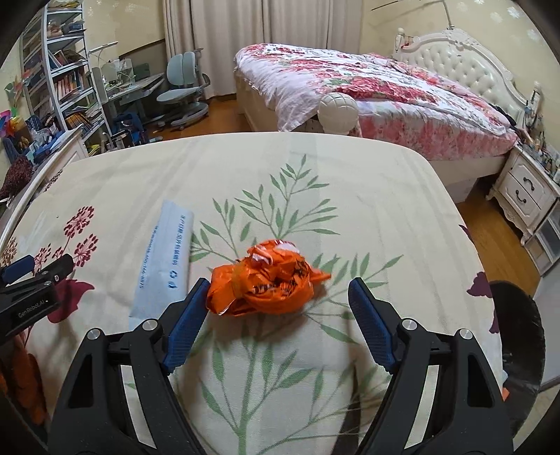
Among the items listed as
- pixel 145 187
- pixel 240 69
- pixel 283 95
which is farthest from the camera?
pixel 240 69

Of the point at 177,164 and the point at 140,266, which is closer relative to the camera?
the point at 140,266

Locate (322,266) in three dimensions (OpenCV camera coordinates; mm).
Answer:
(29, 27, 143)

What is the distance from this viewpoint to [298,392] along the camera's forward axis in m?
0.090

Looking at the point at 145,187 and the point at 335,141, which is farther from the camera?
the point at 335,141

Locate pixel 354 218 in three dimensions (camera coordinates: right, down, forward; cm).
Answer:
(6.1, -0.6, 17.2)

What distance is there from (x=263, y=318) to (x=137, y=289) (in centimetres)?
8.4

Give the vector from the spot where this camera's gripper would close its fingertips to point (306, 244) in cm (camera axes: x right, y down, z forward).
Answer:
(1.8, -2.3, 2.6)

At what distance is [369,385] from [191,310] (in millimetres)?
104

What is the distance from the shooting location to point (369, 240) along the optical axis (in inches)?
6.16

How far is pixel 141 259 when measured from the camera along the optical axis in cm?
14.6

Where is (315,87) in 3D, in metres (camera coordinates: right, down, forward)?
(0.087, -0.349, 0.461)

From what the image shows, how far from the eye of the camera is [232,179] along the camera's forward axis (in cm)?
20.6

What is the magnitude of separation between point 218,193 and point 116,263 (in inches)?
4.52

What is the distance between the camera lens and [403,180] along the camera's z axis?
20.9 cm

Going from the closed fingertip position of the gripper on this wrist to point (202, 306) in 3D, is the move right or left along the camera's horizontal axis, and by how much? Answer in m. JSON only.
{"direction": "left", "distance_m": 0.039}

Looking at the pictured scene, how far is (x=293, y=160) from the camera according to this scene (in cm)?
22.7

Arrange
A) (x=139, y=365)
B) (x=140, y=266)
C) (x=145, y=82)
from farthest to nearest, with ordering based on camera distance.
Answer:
(x=145, y=82)
(x=140, y=266)
(x=139, y=365)

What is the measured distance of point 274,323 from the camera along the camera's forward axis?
4.63 inches

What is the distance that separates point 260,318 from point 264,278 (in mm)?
38

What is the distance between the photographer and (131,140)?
1.251 metres

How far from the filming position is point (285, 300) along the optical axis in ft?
0.308

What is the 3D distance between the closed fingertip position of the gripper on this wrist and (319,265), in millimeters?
30

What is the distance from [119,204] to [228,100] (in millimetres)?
2663

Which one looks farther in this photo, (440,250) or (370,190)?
(370,190)

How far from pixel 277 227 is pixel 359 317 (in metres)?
0.093

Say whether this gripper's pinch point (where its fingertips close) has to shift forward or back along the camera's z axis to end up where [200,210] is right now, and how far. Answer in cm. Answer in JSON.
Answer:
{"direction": "forward", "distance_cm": 5.0}
